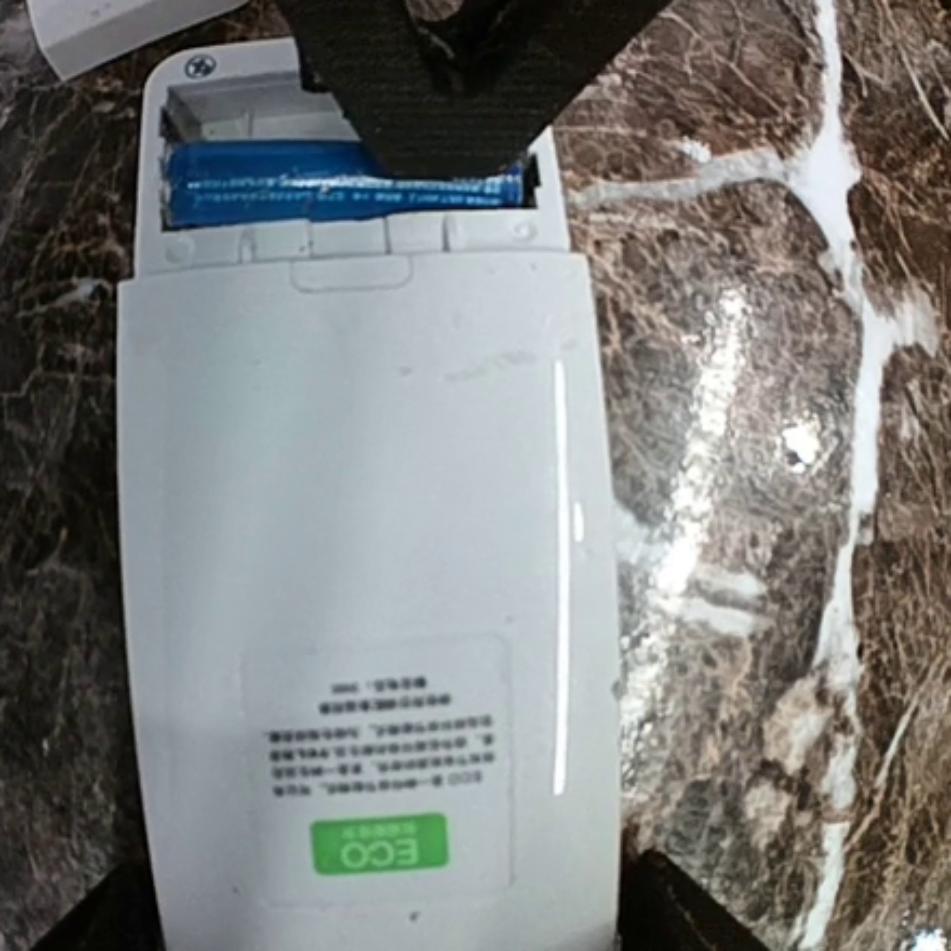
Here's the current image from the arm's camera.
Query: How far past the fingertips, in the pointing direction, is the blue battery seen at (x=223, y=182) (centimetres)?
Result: 2.5
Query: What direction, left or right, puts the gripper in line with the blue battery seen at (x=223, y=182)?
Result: left
